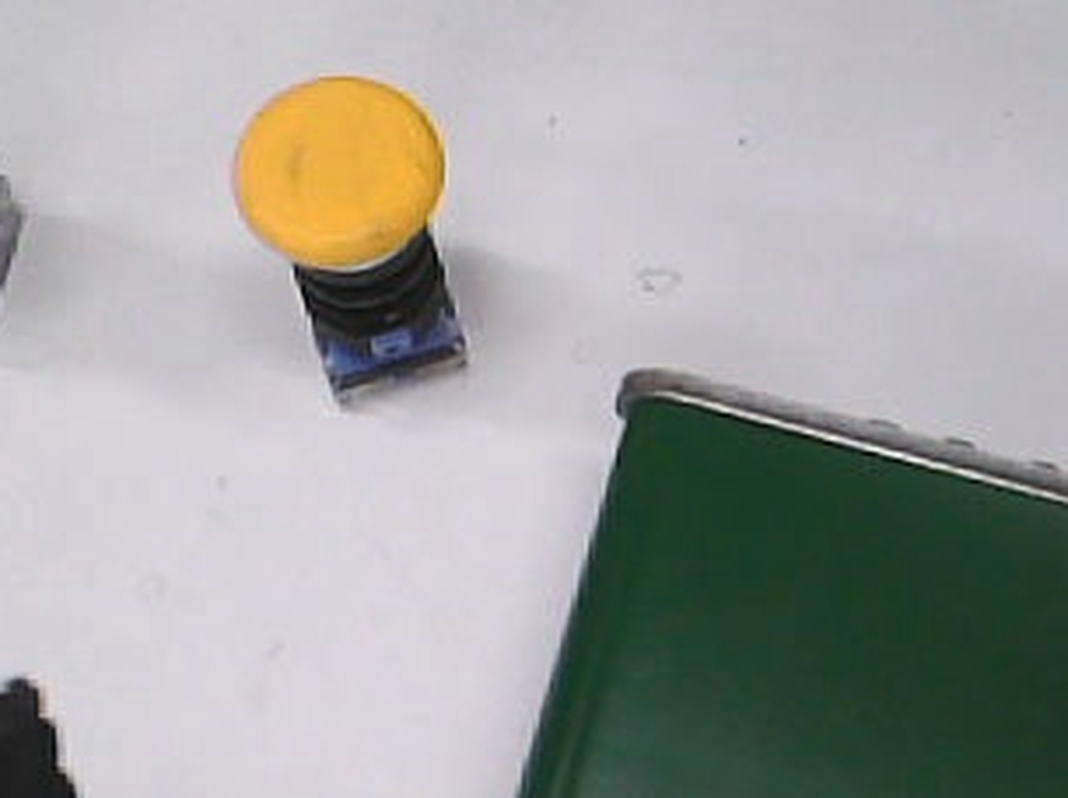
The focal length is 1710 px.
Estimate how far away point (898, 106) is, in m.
0.394
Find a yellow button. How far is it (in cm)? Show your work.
Location: (337, 169)
Endpoints: (236, 173), (442, 173)
Apparent size = 442 - 236 = 206 px
Actual size ≈ 3.6 cm
Depth = focal length · actual size / apparent size = 1710 · 3.6 / 206 = 29.9 cm
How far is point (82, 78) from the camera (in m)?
0.397
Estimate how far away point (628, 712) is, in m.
0.276
